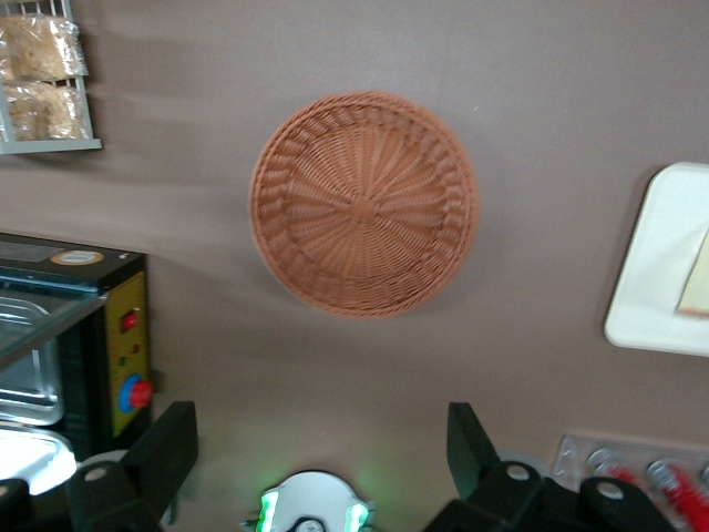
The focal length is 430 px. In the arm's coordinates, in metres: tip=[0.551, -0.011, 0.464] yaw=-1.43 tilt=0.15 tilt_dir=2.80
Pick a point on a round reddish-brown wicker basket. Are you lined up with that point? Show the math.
Round reddish-brown wicker basket: pixel (362, 202)
Going straight down, the gripper lands at: (369, 213)
Error right in the picture ≈ -0.009 m
Error up in the picture ≈ 0.015 m
Picture right, in the arm's axes = (cos(yaw), sin(yaw)) = (cos(-1.43), sin(-1.43)) = (0.140, -0.990)
Picture up, in the arm's axes = (-sin(yaw), cos(yaw)) = (0.990, 0.140)
Move = error right * picture right + error up * picture up = -0.009 * (0.140, -0.990) + 0.015 * (0.990, 0.140) = (0.014, 0.011) m
New position = tip + move = (0.551, -0.011) + (0.014, 0.011) = (0.565, 0.000) m
Length of the move = sqrt(0.014^2 + 0.011^2) = 0.018 m
Lined up (within 0.02 m)? 0.018 < 0.02, so yes
